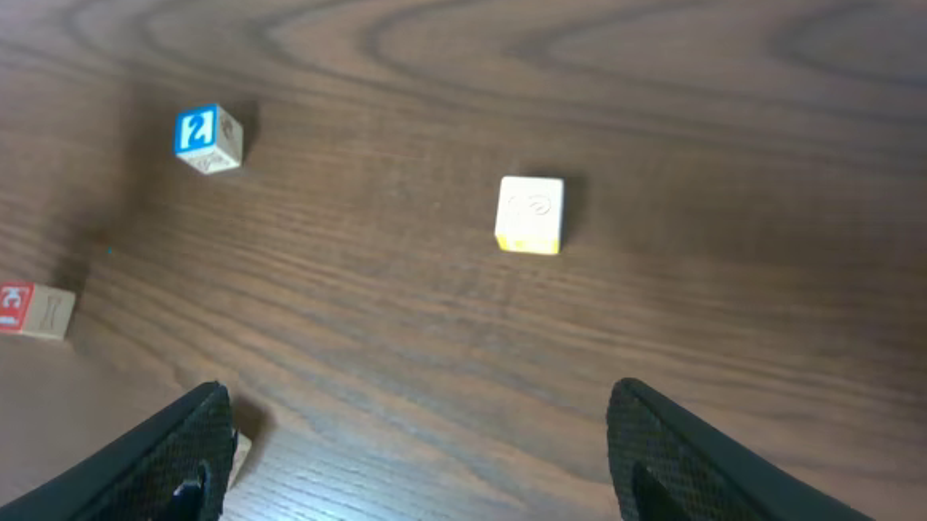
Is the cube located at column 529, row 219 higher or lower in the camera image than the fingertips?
Higher.
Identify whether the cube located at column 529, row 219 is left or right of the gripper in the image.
right
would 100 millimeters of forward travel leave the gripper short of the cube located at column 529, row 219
Yep.
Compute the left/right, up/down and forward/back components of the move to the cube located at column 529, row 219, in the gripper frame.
Right by 55 millimeters, then down by 26 millimeters, then forward by 156 millimeters.
